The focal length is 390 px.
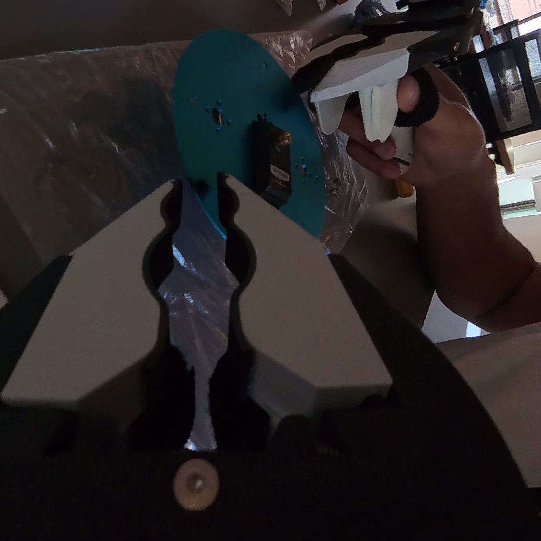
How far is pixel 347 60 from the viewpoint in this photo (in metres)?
0.21

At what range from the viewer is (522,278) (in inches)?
19.77

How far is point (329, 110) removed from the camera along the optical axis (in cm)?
27.0

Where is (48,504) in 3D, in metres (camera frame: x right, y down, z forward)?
(-0.028, 0.029, 0.048)

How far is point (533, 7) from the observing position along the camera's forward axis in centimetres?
510.3

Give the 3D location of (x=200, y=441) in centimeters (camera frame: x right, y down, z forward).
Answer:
(-3.3, 7.2, 17.6)

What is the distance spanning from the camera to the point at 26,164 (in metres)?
0.12

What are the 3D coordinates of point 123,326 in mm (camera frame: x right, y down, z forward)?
(-30, 11, 75)

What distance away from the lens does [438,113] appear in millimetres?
303

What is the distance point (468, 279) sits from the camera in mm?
487

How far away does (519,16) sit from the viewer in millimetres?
5193

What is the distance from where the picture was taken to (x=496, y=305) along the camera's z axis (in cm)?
51.2

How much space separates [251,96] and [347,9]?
1.146 ft
